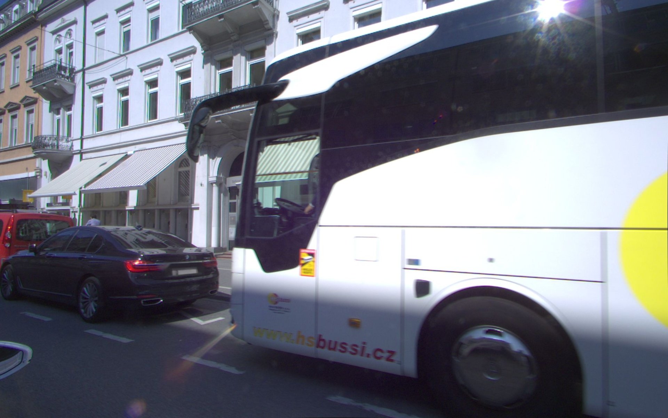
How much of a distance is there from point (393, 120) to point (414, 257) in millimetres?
1095

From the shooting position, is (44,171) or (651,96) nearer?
(651,96)

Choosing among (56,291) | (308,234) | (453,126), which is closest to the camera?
(453,126)

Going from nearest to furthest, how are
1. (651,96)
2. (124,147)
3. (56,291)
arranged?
(651,96) < (56,291) < (124,147)

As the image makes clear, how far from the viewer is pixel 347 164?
3061 mm

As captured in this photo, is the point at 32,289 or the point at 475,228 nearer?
the point at 475,228

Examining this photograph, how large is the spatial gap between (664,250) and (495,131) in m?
1.24

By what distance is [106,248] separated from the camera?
5540mm

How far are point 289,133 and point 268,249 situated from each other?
3.68 feet

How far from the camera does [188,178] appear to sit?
16980mm

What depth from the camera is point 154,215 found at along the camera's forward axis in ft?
59.0

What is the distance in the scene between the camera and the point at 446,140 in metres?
2.71

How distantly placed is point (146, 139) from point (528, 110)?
61.2 ft

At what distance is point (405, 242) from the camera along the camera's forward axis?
9.26 feet

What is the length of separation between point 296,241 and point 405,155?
130cm

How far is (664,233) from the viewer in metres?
2.12

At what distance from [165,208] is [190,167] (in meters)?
2.57

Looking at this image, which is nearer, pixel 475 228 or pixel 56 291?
pixel 475 228

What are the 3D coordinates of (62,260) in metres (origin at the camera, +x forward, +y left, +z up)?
(5.69, 4.53, -0.73)

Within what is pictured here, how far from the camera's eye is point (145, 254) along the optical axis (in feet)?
16.9

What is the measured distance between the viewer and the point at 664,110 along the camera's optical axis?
2.10m

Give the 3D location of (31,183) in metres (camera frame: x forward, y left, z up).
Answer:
(22.85, 20.29, 2.02)

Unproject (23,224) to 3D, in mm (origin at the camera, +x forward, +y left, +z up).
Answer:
(8269, 7532, -207)
